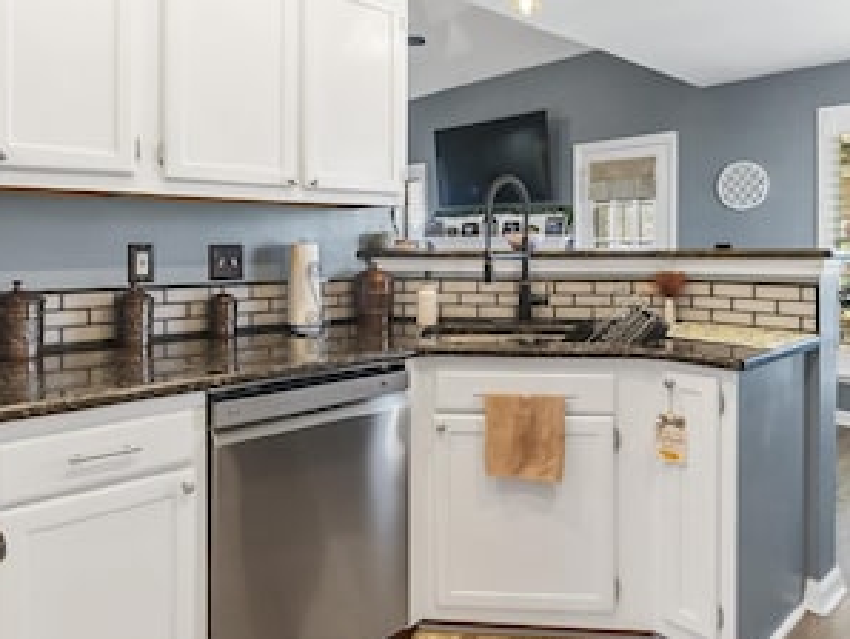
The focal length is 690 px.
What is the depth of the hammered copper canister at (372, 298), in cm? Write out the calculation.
Endpoints: (372, 265), (372, 330)
True span ~ 25.6 cm
Apparent span = 330 - 265 = 65 px
Distance from the camera = focal length * true span / apparent span = 690 * 25.6 / 65 = 271.8 cm
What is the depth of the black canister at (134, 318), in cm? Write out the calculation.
Endpoints: (134, 285), (134, 352)
True span ~ 20.8 cm
Apparent span = 352 - 285 = 67 px
Distance from the camera = focal length * true span / apparent span = 690 * 20.8 / 67 = 214.2 cm
